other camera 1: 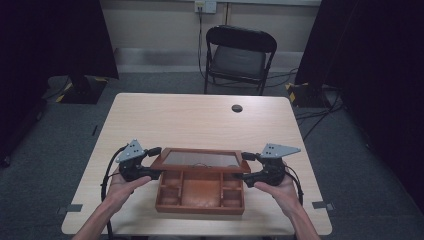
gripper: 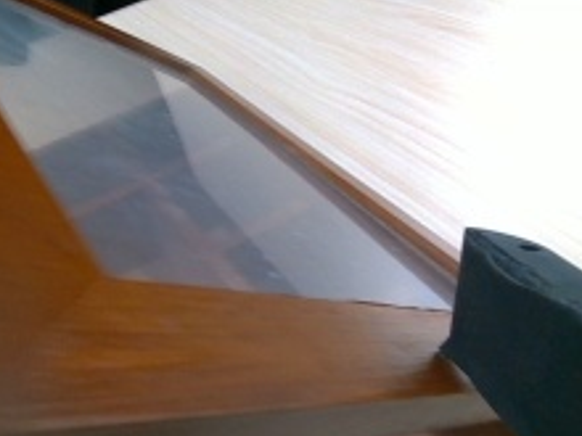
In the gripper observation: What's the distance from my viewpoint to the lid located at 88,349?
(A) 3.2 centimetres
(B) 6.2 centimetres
(B) 6.2 centimetres

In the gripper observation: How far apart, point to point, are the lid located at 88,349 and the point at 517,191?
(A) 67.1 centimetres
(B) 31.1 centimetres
(B) 31.1 centimetres

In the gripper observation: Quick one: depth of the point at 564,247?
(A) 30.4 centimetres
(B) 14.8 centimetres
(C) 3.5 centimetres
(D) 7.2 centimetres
(A) 30.4 centimetres

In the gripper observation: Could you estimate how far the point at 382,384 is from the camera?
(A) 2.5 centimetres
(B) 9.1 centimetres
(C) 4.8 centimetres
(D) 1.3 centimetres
(B) 9.1 centimetres

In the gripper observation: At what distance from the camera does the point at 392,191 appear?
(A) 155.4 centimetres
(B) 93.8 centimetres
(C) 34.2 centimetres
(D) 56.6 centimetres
(C) 34.2 centimetres

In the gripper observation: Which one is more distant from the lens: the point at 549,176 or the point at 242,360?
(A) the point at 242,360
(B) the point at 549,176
(B) the point at 549,176

